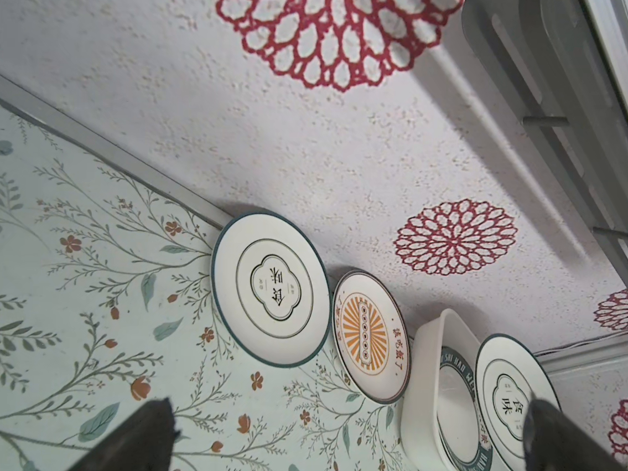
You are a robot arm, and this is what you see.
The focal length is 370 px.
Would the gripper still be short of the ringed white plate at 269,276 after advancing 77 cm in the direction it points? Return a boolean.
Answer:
false
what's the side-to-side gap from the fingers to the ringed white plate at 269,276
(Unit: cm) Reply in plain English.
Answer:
About 9.1 cm to the left.
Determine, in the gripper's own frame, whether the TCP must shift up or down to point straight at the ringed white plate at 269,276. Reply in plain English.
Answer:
It's down in the gripper's frame.
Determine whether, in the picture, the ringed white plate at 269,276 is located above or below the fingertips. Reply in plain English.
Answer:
The ringed white plate at 269,276 appears above the fingertips in the picture.
